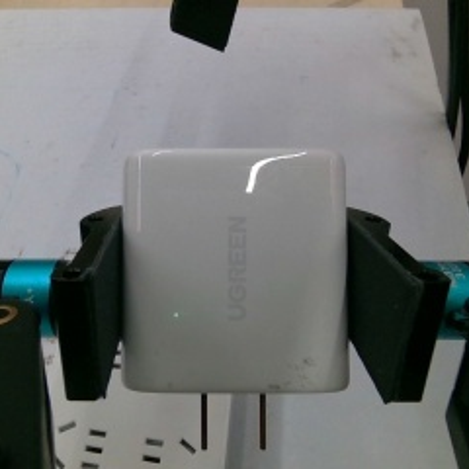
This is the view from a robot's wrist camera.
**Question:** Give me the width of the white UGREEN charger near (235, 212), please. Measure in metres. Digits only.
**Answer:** 0.041

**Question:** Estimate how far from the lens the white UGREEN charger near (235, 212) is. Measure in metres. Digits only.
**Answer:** 0.077

